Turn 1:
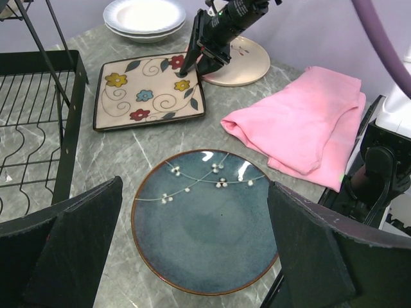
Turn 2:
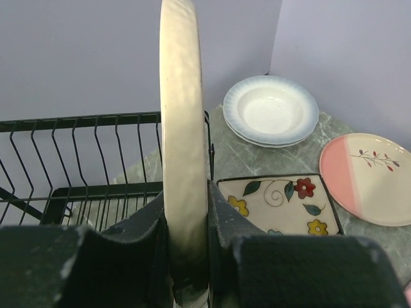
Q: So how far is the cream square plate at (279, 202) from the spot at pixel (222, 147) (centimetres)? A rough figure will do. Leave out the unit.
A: 17
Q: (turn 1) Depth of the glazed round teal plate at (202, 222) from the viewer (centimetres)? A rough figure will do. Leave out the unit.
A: 36
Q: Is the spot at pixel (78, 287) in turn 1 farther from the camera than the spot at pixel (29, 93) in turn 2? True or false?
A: false
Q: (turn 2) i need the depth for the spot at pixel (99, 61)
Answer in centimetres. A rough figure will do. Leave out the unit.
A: 36
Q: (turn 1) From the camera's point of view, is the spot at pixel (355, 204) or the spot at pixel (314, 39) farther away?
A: spot at pixel (314, 39)
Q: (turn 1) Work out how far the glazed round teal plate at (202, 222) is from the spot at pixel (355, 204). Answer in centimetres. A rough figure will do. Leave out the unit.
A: 25
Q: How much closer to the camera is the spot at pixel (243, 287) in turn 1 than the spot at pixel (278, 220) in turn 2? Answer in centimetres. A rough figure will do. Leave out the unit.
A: 16
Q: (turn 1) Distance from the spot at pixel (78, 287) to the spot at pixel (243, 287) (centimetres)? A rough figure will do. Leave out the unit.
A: 24
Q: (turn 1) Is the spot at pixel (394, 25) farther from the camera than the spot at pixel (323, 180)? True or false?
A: true
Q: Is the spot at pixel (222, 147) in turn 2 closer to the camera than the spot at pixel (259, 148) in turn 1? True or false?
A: false
